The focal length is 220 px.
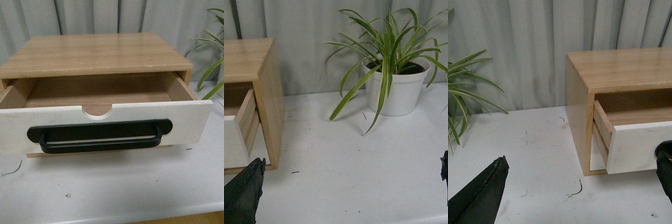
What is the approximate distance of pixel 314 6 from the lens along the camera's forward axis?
0.59 m

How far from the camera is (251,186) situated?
8.4 centimetres

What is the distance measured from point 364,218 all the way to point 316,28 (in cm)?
50.5

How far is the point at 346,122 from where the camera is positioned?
61.5 cm

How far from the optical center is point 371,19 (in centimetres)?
64.2

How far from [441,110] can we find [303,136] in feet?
1.36

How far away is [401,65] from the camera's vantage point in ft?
2.03

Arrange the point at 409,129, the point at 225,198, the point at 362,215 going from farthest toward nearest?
the point at 409,129
the point at 362,215
the point at 225,198

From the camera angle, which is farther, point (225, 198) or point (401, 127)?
point (401, 127)

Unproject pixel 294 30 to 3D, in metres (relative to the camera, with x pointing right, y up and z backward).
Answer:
(-0.119, 0.236, -0.619)

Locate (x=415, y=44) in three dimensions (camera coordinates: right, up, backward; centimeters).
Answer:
(23.8, 20.1, -65.9)

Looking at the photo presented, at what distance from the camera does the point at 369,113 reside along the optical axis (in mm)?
650

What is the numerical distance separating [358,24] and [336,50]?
0.327ft

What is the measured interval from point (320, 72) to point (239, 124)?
0.47 metres

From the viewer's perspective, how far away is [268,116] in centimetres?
40.2

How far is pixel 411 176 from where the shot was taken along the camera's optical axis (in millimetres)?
449

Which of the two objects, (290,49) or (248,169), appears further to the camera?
(290,49)

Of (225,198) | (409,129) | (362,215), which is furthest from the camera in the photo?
(409,129)

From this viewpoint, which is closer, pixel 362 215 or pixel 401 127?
pixel 362 215

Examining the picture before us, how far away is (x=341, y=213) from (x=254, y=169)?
33.1 centimetres

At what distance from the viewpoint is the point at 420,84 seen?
601 millimetres

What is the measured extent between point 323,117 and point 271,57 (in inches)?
8.66

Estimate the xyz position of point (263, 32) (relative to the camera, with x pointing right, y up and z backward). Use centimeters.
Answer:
(-20.7, 22.6, -60.8)
